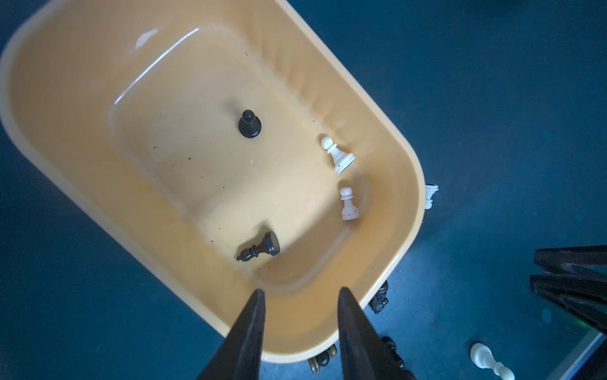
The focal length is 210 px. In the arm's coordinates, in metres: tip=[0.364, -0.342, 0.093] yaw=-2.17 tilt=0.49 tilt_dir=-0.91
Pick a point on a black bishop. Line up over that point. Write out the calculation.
Black bishop: at (259, 248)
Going straight down, the gripper lands at: (284, 246)
Error right in the image ≈ -0.021 m
Error up in the image ≈ 0.000 m
Image right, in the arm's axes = (cos(yaw), sin(yaw)) = (cos(-2.17), sin(-2.17)) = (-0.564, -0.826)
Image up, in the arm's axes = (-sin(yaw), cos(yaw)) = (0.826, -0.564)
Move = error right × image right + error up × image up = -0.021 × (-0.564, -0.826) + 0.000 × (0.826, -0.564) = (0.012, 0.017) m
New position = tip + move = (0.364, -0.342) + (0.012, 0.017) = (0.376, -0.325) m
Distance to move = √(0.012² + 0.017²) = 0.021 m
Lined up already (within 0.02 m)? 0.021 ≥ 0.02, so no
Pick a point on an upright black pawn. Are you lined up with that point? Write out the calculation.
Upright black pawn: at (249, 124)
Going straight down, the gripper lands at: (284, 246)
Error right in the image ≈ -0.029 m
Error up in the image ≈ 0.095 m
Image right, in the arm's axes = (cos(yaw), sin(yaw)) = (cos(-2.17), sin(-2.17)) = (-0.564, -0.826)
Image up, in the arm's axes = (-sin(yaw), cos(yaw)) = (0.826, -0.564)
Move = error right × image right + error up × image up = -0.029 × (-0.564, -0.826) + 0.095 × (0.826, -0.564) = (0.095, -0.030) m
New position = tip + move = (0.364, -0.342) + (0.095, -0.030) = (0.459, -0.372) m
Distance to move = √(0.095² + (-0.030)²) = 0.100 m
Lined up (within 0.02 m)? 0.100 ≥ 0.02, so no
